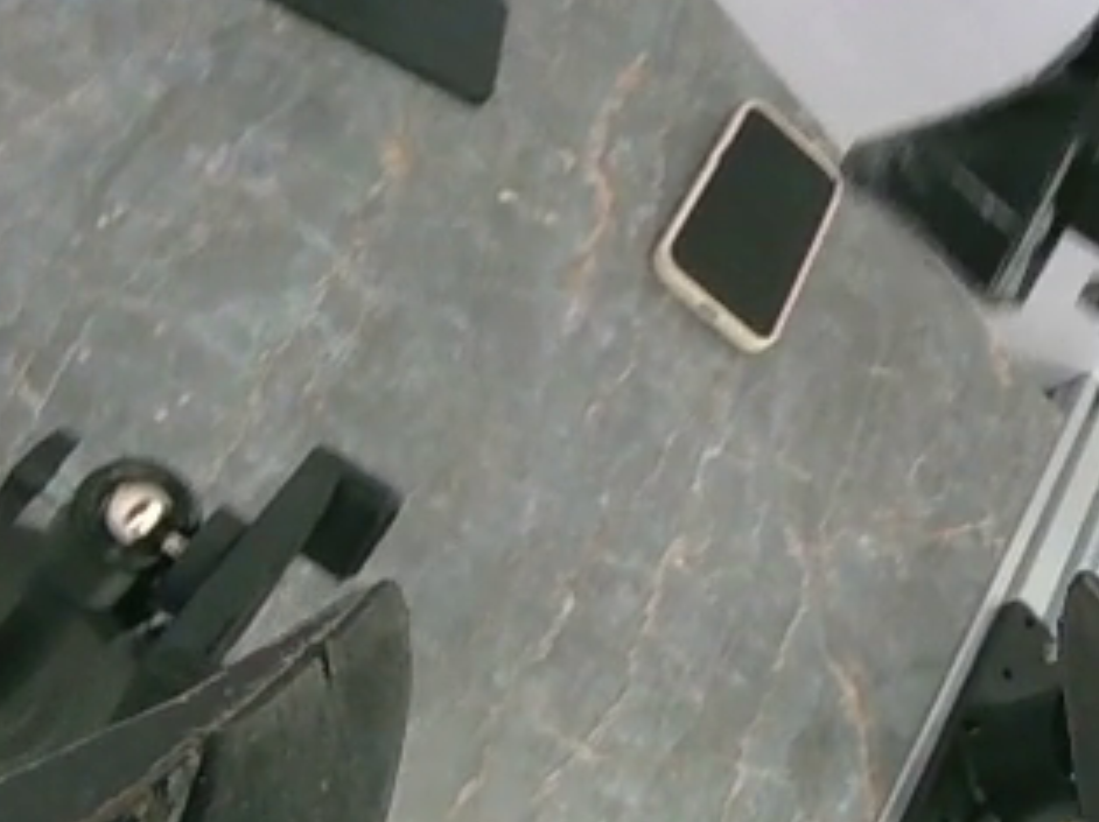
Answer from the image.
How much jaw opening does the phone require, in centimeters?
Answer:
7.6
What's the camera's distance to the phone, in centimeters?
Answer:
71.1
